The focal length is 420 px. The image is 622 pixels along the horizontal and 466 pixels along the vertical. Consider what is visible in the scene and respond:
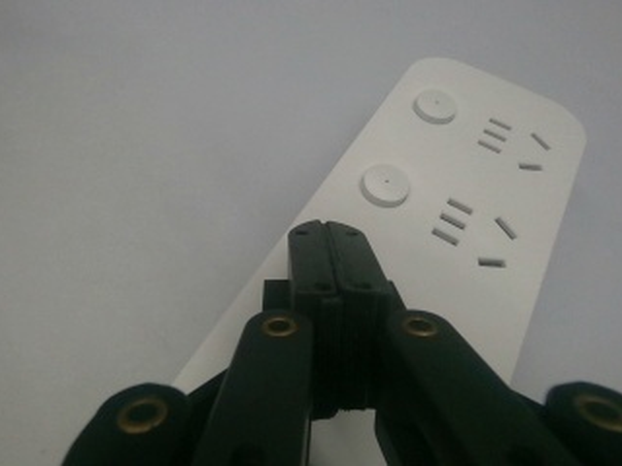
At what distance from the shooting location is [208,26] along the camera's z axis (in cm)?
21.5

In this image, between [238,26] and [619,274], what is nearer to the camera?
[619,274]

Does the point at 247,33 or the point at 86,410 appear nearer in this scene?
the point at 86,410

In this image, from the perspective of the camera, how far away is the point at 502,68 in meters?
0.225

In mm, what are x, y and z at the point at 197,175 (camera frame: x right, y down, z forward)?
(-45, -23, 164)

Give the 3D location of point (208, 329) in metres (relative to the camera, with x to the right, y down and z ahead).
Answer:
(-0.033, 0.031, 0.133)

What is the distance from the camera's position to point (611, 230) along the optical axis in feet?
0.586

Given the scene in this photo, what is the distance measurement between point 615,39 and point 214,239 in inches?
9.97

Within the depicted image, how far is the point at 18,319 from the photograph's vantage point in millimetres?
125

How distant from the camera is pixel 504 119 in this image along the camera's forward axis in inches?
6.07

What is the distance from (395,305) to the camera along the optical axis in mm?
81

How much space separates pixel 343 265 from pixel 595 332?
0.119m

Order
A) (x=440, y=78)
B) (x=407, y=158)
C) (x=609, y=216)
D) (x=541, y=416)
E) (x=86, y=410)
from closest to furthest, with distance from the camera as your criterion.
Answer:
(x=541, y=416) < (x=86, y=410) < (x=407, y=158) < (x=440, y=78) < (x=609, y=216)

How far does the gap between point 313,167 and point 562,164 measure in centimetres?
8.6

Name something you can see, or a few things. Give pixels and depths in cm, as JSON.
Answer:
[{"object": "round button", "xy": [385, 183], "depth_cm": 12.9}, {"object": "strip", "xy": [467, 210], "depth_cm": 13.2}]

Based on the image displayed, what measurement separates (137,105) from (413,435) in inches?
6.73

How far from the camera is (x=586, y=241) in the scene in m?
0.174

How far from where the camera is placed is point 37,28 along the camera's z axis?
0.648 ft
